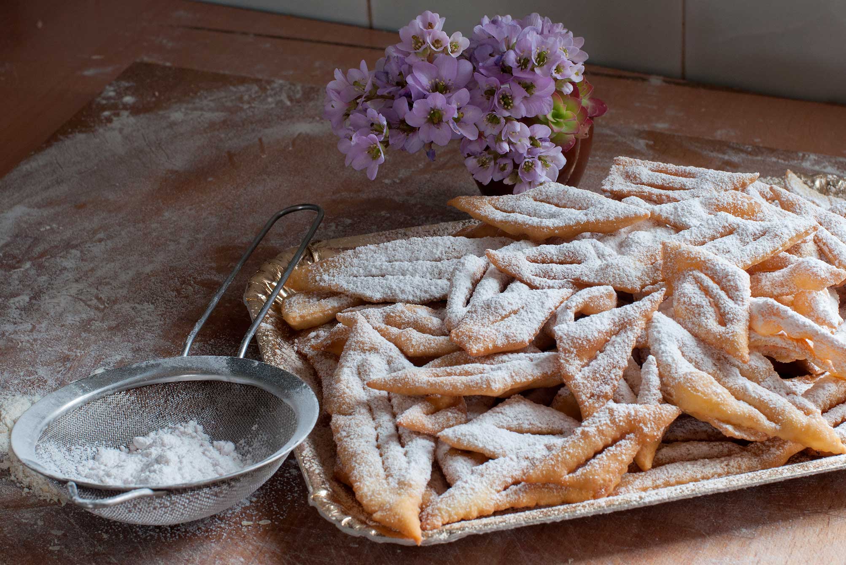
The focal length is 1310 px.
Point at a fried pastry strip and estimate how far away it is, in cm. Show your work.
Position in the image: (556, 466)
Endpoints: (421, 522), (677, 412)
Span in pixels = sqrt((677 - 421)**2 + (522 - 412)**2) = 279 px
Real span ~ 11.7 cm
Depth = focal length * real span / span in pixels = 1310 * 11.7 / 279 = 54.9 cm
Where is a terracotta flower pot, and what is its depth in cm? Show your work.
Position in the image: (563, 174)
Endpoints: (485, 195), (590, 154)
Span in pixels = sqrt((590 - 485)**2 + (195 - 154)**2) = 113 px
Real span ~ 6.9 cm
Depth = focal length * real span / span in pixels = 1310 * 6.9 / 113 = 80.0 cm
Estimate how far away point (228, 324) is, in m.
0.721
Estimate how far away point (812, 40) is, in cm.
96.1
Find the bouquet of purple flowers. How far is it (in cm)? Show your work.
Position in the image: (469, 99)
Endpoints: (324, 106), (601, 101)
Span in pixels = sqrt((601 - 324)**2 + (106 - 101)**2) = 277 px
Real span ~ 15.4 cm
Depth = focal length * real span / span in pixels = 1310 * 15.4 / 277 = 72.8 cm
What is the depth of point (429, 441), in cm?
57.3
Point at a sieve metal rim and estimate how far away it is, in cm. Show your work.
Position in the image: (157, 375)
Endpoints: (15, 423), (312, 390)
Span in pixels = sqrt((312 - 15)**2 + (423 - 390)**2) = 299 px
Real span ~ 13.9 cm
Depth = focal length * real span / span in pixels = 1310 * 13.9 / 299 = 60.9 cm
